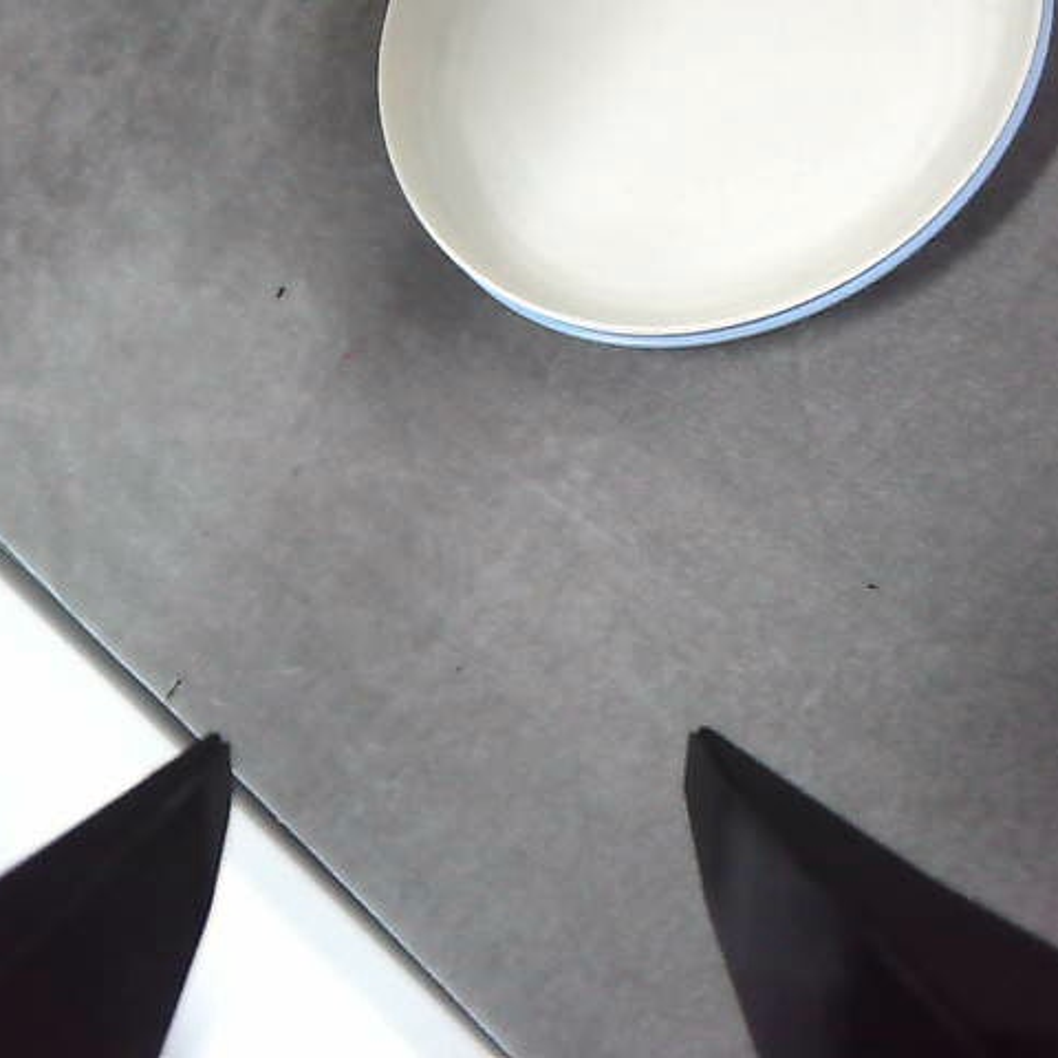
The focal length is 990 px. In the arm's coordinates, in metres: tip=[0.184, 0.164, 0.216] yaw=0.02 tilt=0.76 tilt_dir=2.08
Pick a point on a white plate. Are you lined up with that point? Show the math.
White plate: at (702, 144)
Where the gripper would land if it went straight down: (724, 797)
Offset right in the picture ≈ 0.009 m (as if seen from straight overhead; perspective puts the point's pixel left of the landing spot)
Offset up in the picture ≈ 0.208 m
Picture right, in the arm's axes = (cos(yaw), sin(yaw)) = (cos(0.02), sin(0.02)) = (1.000, 0.020)
Picture up, in the arm's axes = (-sin(yaw), cos(yaw)) = (-0.020, 1.000)
Move = offset right · picture right + offset up · picture up = 0.009 · (1.000, 0.020) + 0.208 · (-0.020, 1.000) = (0.005, 0.208) m
Goal = tip + move = (0.184, 0.164) + (0.005, 0.208) = (0.189, 0.372) m
Length of the move = √(0.005² + 0.208²) = 0.208 m
Lined up (within 0.02 m)? 0.208 ≥ 0.02, so no
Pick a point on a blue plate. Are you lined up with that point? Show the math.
Blue plate: at (968, 195)
Where the gripper would land if it went straight down: (724, 797)
Offset right in the picture ≈ 0.081 m
Offset up in the picture ≈ 0.159 m
Picture right, in the arm's axes = (cos(yaw), sin(yaw)) = (cos(0.02), sin(0.02)) = (1.000, 0.020)
Picture up, in the arm's axes = (-sin(yaw), cos(yaw)) = (-0.020, 1.000)
Move = offset right · picture right + offset up · picture up = 0.081 · (1.000, 0.020) + 0.159 · (-0.020, 1.000) = (0.078, 0.161) m
Goal = tip + move = (0.184, 0.164) + (0.078, 0.161) = (0.262, 0.325) m
Length of the move = √(0.078² + 0.161²) = 0.179 m
Lined up (within 0.02 m)? 0.179 ≥ 0.02, so no
